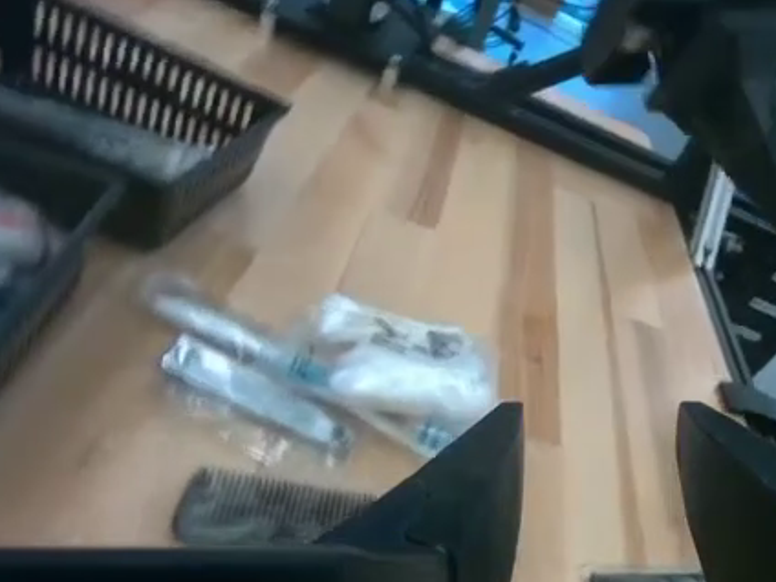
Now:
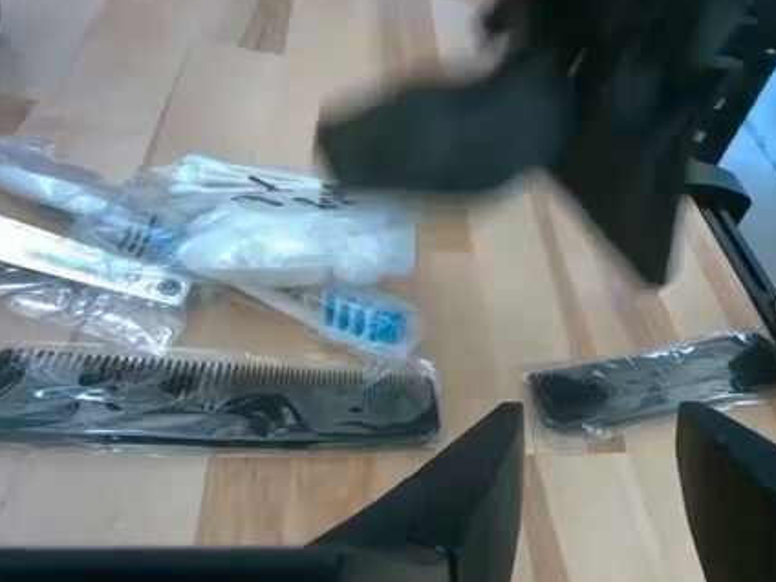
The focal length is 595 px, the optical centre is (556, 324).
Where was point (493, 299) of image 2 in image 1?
[569, 492]
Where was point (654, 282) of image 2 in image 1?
hidden
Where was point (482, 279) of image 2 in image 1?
[563, 470]
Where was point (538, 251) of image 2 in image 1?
[611, 452]
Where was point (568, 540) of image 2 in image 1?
out of view
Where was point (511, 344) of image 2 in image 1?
[578, 539]
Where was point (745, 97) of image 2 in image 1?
out of view
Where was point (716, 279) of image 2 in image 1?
hidden
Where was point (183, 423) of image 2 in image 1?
hidden
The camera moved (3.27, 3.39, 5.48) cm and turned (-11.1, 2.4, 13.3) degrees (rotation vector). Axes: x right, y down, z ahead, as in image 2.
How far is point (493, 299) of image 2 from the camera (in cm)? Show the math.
In image 1: (569, 492)
Lens distortion: small
Without the rotation = (569, 492) rotated by (11.1, -2.4, -13.3) degrees = (568, 369)
Parallax in x = 568 - 493 = 75 px
Pixels from centre = 568 - 556 = 12 px
Depth = (focal length × move right - pixels from centre × move ahead) / parallax = (595 × 3.27 - 12 × 5.48) / 75 = (1945.65 - 65.76) / 75 = 1879.89 / 75 = 25.1 cm
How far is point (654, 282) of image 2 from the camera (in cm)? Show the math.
In image 1: hidden, so can't triangulate
Estimated depth ≈ 22.4 cm
